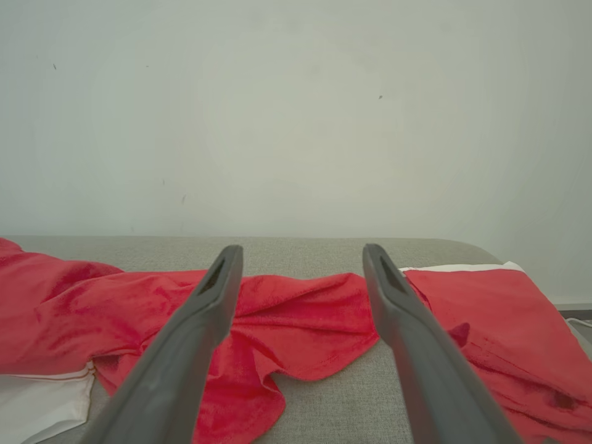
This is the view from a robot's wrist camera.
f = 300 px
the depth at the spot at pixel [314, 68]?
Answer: 50.4 cm
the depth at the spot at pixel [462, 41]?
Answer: 48.1 cm
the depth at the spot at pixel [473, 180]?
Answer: 57.8 cm
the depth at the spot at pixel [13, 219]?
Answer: 63.1 cm
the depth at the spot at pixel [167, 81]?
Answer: 51.7 cm
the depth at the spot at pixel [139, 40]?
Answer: 49.3 cm
